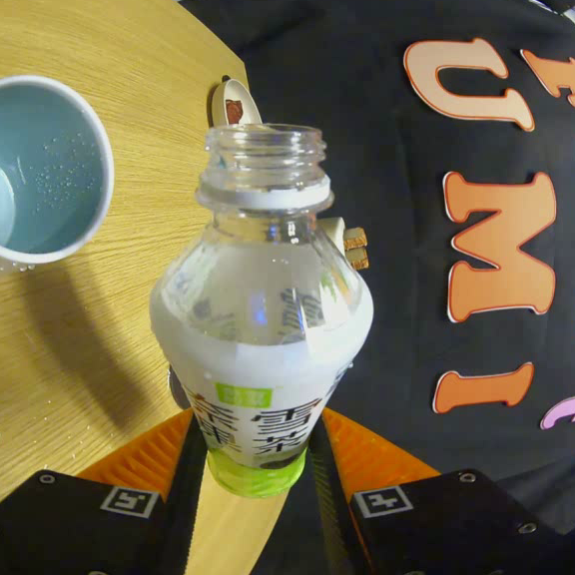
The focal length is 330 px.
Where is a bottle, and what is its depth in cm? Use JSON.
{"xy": [258, 297], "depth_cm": 7.3}
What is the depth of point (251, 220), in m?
0.072
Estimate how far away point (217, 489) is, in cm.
35.7
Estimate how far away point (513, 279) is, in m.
0.585
